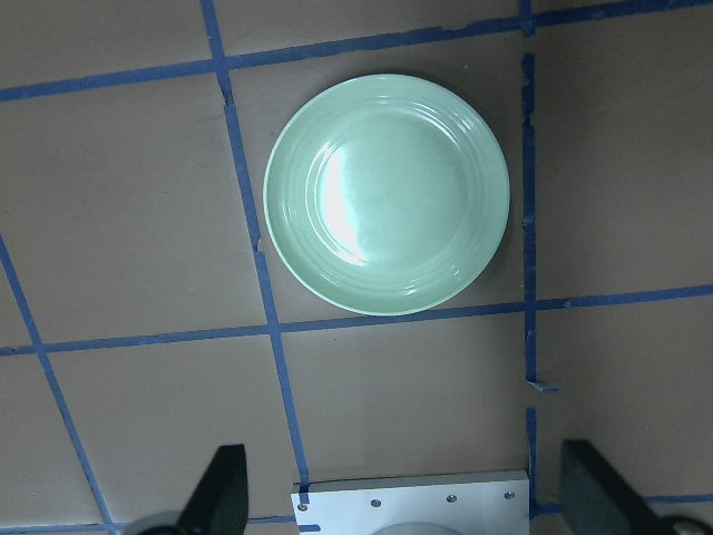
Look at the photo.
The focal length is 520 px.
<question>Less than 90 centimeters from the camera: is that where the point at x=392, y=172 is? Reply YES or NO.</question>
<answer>YES</answer>
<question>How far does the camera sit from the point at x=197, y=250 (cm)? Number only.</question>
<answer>46.8</answer>
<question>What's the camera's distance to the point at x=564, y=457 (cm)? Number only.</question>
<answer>14.4</answer>
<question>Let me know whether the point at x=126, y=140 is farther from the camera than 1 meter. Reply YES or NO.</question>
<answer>NO</answer>
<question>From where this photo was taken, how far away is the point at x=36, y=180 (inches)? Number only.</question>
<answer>17.7</answer>
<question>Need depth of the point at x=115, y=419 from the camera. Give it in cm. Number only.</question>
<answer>54.4</answer>
